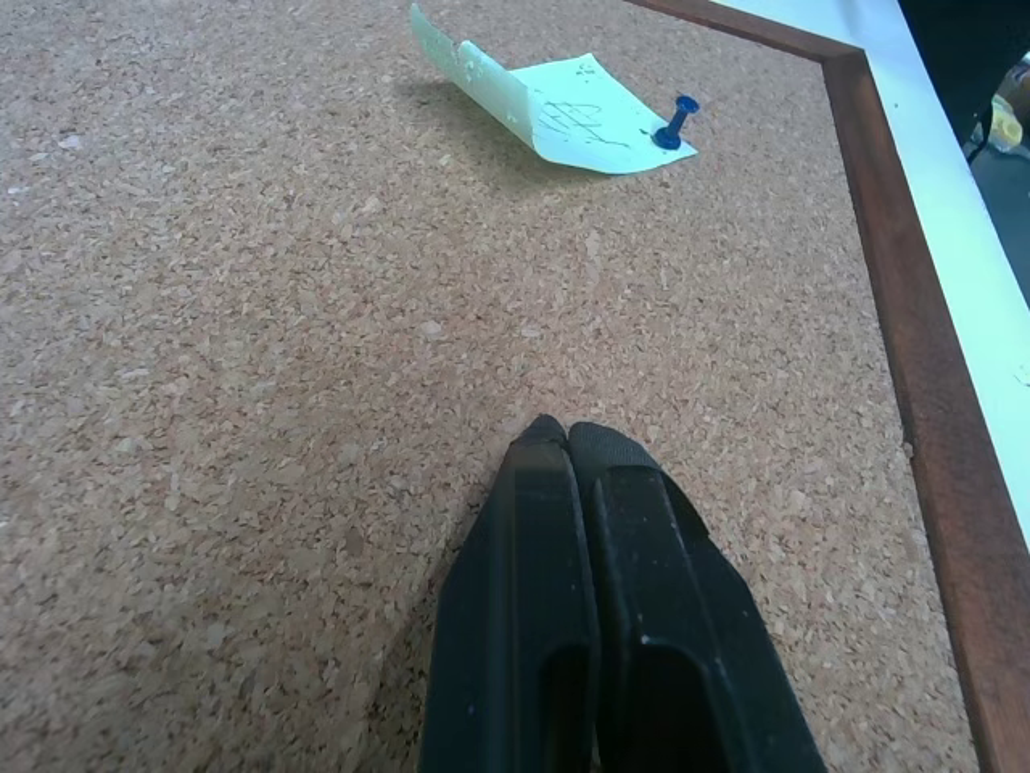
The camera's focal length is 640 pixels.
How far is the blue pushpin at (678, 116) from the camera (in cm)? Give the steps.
True size ≈ 1.4 cm
Endpoints: (662, 146), (689, 97)
Apparent size = √((689 - 662)² + (146 - 97)²) = 56 px
Distance = focal length × true size / apparent size = 640 × 1.4 / 56 = 16.0 cm
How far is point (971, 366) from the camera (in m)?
0.150
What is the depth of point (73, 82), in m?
0.138
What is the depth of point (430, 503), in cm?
9.7
